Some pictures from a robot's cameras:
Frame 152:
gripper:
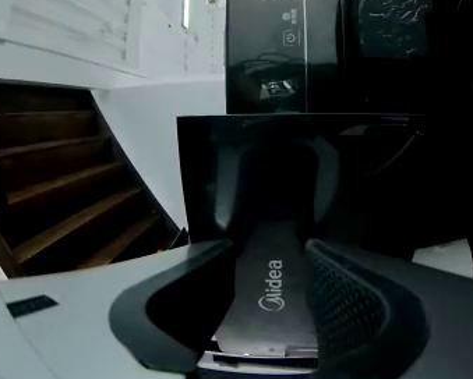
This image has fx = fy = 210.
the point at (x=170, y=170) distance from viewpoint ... 1.8 m.
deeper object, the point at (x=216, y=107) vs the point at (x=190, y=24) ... The point at (x=190, y=24).
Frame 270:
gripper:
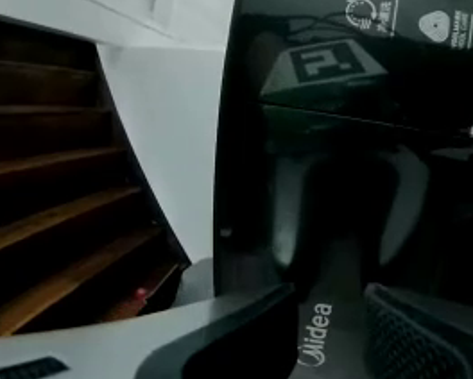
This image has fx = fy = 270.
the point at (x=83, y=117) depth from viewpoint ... 1.6 m.
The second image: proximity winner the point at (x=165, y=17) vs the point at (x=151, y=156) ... The point at (x=151, y=156).
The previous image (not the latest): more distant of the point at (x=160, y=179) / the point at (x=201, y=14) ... The point at (x=201, y=14).
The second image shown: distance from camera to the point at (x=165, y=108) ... 1.7 m.
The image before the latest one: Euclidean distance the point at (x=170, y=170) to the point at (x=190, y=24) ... 3.0 m.
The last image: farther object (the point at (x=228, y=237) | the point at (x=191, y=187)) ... The point at (x=191, y=187).
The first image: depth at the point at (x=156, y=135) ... 1.8 m.
